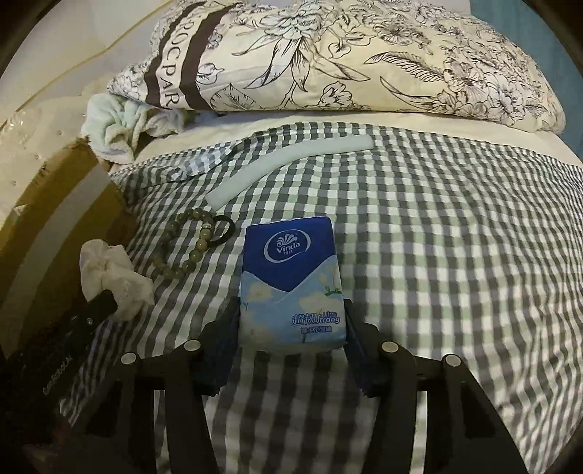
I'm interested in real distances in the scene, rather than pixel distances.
Distance from the spot at pixel (215,156) to the spot at pixel (301,319)? Approx. 26.8 cm
Depth reading at the spot at pixel (378,141)? Approx. 24.2 cm
Which one is deeper in the image, the spot at pixel (262,392) or the spot at pixel (265,194)? The spot at pixel (265,194)
Estimate the camera's range to the spot at pixel (301,319). Approx. 9.6 cm
I need to know which of the spot at pixel (289,312) and the spot at pixel (301,74) is farther from the camera. The spot at pixel (301,74)
Is the gap between the camera and the spot at pixel (215,156) smaller than 10 cm? No
Let me check the distance from the spot at pixel (378,141) to the spot at pixel (265,194). Approx. 15.6 cm
